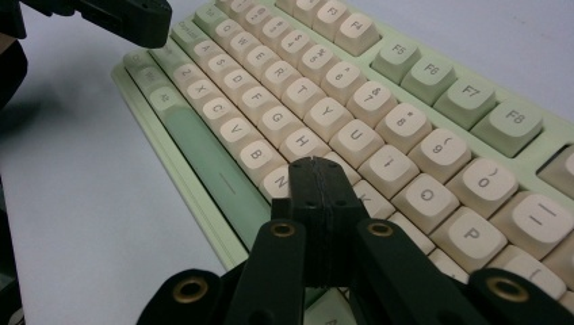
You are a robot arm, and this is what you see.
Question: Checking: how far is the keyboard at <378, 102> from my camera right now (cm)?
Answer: ~13 centimetres.

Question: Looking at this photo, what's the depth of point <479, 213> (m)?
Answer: ~0.11 metres.

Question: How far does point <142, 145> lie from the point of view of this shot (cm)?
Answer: ~19 centimetres.

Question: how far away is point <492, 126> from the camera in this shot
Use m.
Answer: ~0.11 metres.

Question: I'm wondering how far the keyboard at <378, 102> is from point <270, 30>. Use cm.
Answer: ~8 centimetres.

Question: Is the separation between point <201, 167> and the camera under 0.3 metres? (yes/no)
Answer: Yes.

